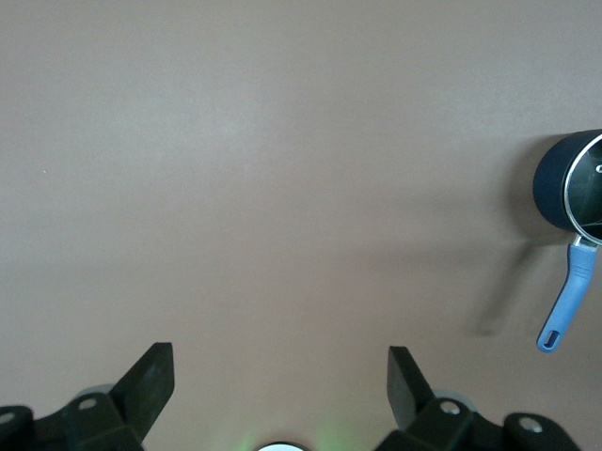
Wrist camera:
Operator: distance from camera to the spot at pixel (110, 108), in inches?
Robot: 23 inches
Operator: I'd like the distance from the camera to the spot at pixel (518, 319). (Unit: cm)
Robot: 63 centimeters
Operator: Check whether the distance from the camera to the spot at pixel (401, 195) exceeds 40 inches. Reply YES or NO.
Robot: NO
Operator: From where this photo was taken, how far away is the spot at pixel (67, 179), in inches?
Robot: 24 inches
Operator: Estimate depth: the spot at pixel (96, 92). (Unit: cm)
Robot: 59 centimeters
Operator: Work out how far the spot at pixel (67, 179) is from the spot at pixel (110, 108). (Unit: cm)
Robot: 15 centimeters
